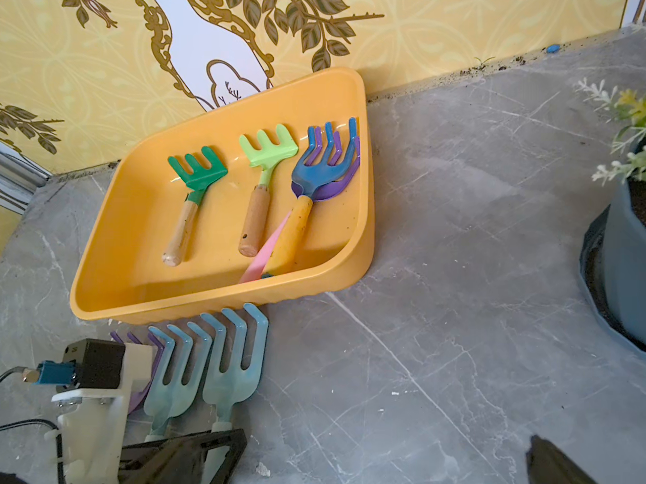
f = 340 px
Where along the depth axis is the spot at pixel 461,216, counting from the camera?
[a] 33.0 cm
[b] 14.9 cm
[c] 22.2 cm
a
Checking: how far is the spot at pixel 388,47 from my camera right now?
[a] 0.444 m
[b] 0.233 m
a
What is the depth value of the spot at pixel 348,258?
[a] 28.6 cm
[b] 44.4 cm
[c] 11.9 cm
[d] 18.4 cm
a
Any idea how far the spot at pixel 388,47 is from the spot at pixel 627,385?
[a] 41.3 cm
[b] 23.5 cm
a
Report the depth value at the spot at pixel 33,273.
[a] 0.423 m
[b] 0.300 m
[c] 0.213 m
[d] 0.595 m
d
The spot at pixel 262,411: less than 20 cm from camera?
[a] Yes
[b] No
b
